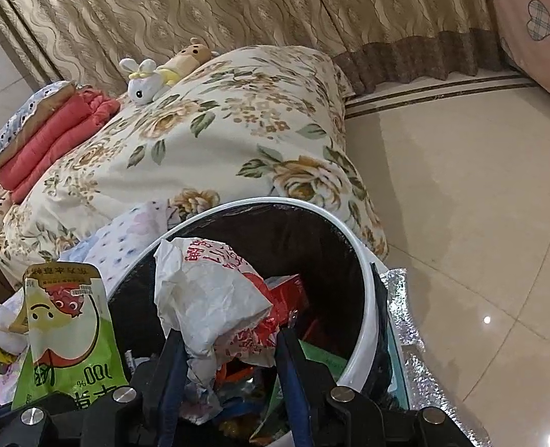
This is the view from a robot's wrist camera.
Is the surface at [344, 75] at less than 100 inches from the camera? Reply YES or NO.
YES
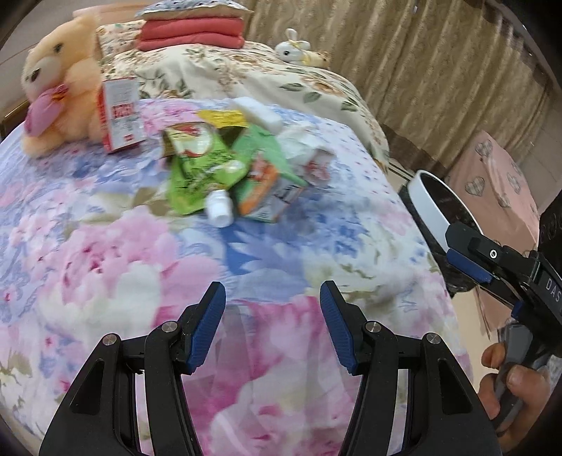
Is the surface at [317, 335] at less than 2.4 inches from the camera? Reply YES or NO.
NO
